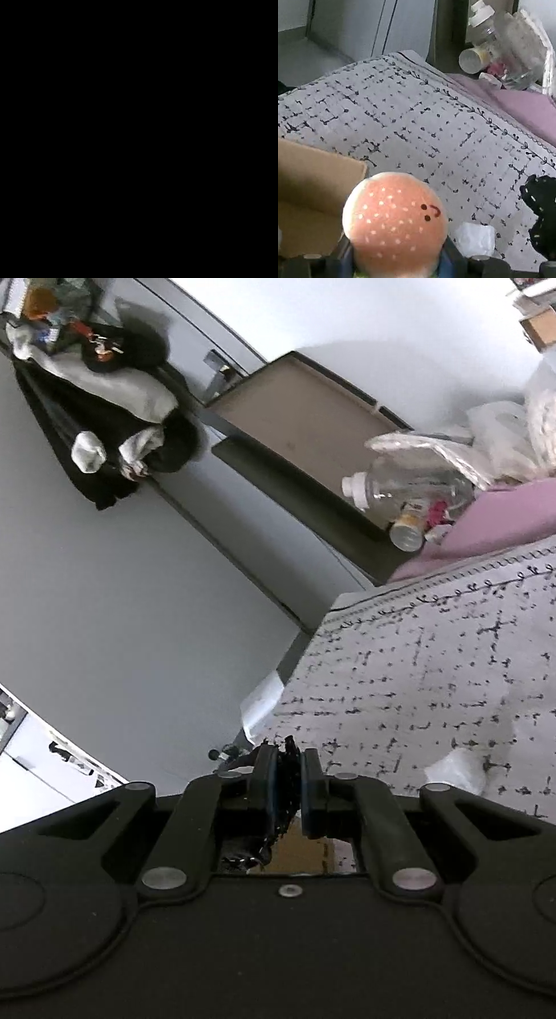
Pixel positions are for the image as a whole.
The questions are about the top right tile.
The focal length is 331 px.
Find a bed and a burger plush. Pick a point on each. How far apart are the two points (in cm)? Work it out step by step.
Bed: pixel (445, 134), depth ≈ 49.1 cm
Burger plush: pixel (394, 223), depth ≈ 11.9 cm
Gap in the image plane ≈ 9.9 cm
Depth gap = 49.1 - 11.9 = 37.2 cm
Distance = sqrt(gap in the image plane^2 + depth gap^2) = sqrt(9.9^2 + 37.2^2) = 38.5 cm
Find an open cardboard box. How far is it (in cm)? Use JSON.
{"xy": [295, 174], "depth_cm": 31.6}
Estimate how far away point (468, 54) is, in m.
0.73
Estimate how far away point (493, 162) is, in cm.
46.9
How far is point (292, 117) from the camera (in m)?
0.44
